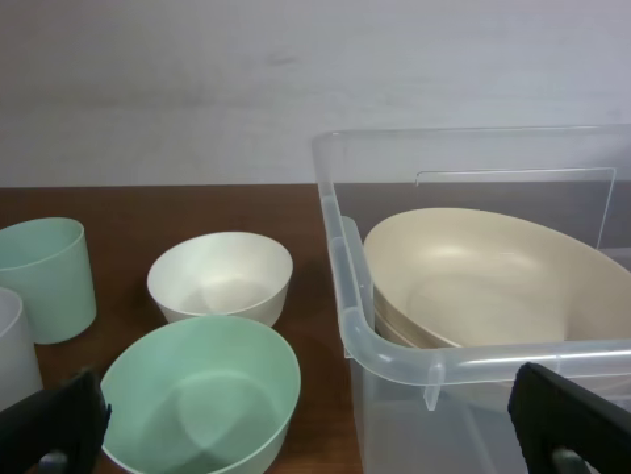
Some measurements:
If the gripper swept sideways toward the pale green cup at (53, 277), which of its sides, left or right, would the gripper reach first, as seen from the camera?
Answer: right
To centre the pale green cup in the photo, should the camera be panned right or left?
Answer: left
